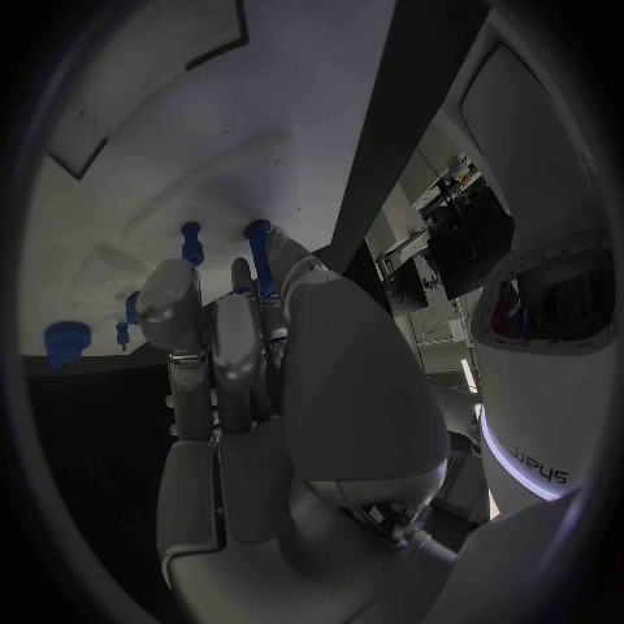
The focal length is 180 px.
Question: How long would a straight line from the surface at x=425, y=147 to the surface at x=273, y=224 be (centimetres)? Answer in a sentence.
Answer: A straight line from the surface at x=425, y=147 to the surface at x=273, y=224 would be 101 centimetres long.

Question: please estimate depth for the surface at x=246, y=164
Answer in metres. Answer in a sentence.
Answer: The distance between the lens and the surface at x=246, y=164 is 0.08 metres.

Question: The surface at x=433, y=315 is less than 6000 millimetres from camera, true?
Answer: yes

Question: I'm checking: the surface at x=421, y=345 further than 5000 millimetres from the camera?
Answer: no

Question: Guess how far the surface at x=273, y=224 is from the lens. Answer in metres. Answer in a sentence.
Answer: The surface at x=273, y=224 lies at roughly 0.14 metres from the camera.

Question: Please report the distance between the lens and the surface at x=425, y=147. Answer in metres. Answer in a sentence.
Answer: The surface at x=425, y=147 appears at a camera distance of 0.62 metres.

